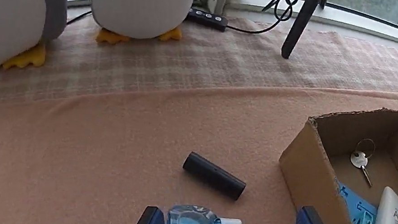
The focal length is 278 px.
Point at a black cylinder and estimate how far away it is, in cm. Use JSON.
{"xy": [215, 176], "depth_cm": 21.4}
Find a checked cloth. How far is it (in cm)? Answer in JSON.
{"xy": [146, 66], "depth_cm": 28.1}
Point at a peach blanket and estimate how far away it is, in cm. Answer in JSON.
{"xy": [11, 178], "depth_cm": 17.2}
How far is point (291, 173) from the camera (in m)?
0.23
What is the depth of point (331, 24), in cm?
47.0
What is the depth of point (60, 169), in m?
0.19
